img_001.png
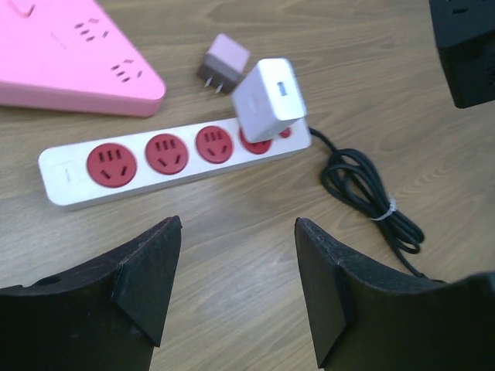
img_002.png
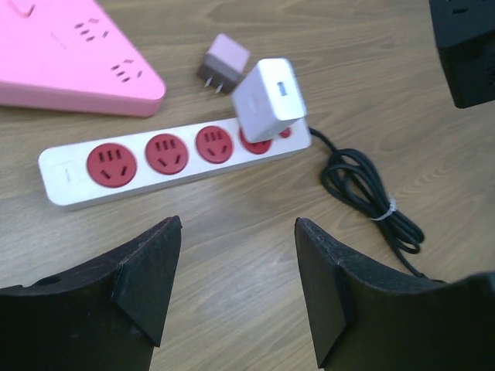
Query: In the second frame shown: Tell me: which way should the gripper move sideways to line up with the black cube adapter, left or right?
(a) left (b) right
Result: b
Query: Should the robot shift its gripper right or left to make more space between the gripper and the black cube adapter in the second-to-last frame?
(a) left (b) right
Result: a
